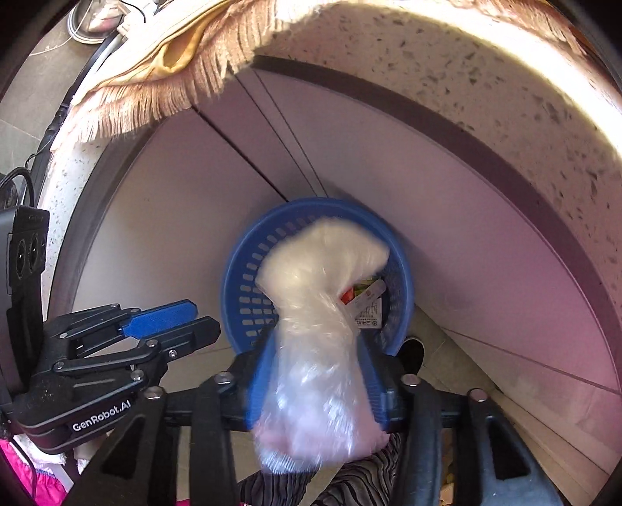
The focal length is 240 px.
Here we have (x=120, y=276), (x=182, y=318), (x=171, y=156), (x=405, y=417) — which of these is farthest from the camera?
(x=120, y=276)

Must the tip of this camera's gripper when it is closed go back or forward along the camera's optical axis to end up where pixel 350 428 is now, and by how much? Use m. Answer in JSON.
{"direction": "back", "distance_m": 0.052}

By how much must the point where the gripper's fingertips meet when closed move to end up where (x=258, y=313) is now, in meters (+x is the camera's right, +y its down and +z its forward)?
(-0.092, 0.035, 0.254)

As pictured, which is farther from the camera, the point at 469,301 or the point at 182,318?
the point at 469,301

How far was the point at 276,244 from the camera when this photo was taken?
371mm

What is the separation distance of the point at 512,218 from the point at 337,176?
208 millimetres

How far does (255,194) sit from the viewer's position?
336mm

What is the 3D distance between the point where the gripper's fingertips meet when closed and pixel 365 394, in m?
0.049

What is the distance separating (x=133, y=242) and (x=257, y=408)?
9.84 inches

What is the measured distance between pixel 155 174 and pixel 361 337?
23.7cm

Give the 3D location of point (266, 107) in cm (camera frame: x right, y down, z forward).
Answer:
(-5.0, -17.2, 20.7)

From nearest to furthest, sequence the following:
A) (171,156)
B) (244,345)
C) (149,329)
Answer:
(149,329)
(171,156)
(244,345)

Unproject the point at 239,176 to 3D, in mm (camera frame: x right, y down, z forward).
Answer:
(-96, -122, 285)

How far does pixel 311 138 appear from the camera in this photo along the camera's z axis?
0.691 ft

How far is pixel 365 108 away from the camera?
109mm

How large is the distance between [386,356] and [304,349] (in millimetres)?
36

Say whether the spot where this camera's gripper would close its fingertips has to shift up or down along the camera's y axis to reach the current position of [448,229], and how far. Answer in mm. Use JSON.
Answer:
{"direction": "up", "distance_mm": 67}

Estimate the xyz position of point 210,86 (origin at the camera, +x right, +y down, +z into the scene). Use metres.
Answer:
(-0.046, -0.082, 0.075)

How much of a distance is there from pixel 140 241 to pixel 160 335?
0.178 meters

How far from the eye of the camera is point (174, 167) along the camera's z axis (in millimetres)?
201

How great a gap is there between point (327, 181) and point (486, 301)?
0.248m

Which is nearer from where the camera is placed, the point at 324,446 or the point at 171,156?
the point at 324,446

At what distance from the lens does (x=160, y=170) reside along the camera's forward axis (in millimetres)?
191

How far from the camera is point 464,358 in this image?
665mm

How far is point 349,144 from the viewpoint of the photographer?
0.548ft

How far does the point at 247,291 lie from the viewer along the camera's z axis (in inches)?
14.32
